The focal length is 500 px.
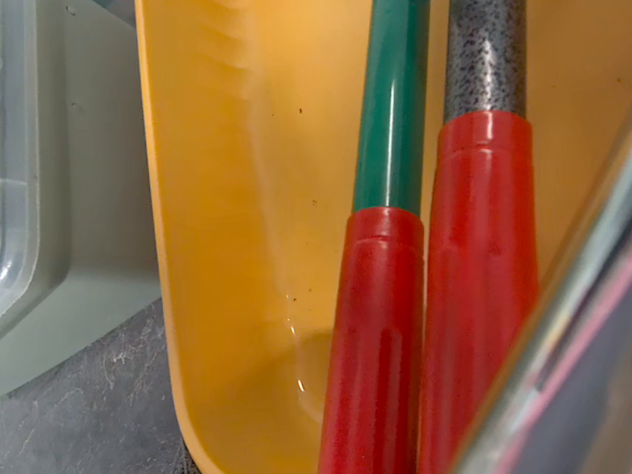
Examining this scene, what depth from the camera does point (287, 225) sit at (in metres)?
0.282

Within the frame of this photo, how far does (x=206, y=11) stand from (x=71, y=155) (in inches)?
4.59

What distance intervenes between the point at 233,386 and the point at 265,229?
8.7cm

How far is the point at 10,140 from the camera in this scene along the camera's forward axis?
0.267 metres

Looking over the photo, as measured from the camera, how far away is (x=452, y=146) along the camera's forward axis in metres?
0.133

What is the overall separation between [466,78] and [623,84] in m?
0.085

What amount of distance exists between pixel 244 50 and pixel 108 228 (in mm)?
134

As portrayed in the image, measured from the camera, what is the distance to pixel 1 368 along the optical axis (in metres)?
0.403

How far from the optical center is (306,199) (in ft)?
0.909

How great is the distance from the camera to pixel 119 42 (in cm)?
35.3

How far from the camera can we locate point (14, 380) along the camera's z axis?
457 millimetres

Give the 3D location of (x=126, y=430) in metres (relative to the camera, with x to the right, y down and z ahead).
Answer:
(-0.145, 0.138, 0.375)

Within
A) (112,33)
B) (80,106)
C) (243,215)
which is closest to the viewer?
(243,215)

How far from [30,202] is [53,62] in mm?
90

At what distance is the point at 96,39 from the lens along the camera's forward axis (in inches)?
13.20

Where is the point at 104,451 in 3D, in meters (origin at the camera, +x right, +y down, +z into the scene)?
(-0.170, 0.160, 0.393)

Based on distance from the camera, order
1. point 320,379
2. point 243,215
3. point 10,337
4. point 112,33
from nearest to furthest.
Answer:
point 320,379 < point 243,215 < point 10,337 < point 112,33

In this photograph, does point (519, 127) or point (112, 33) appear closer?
point (519, 127)

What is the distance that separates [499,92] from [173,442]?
0.298m

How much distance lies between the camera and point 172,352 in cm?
22.3

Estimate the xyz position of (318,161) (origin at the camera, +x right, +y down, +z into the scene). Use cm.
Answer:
(0.1, -3.8, 27.6)

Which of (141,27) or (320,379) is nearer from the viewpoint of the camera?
(320,379)

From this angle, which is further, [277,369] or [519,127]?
[277,369]
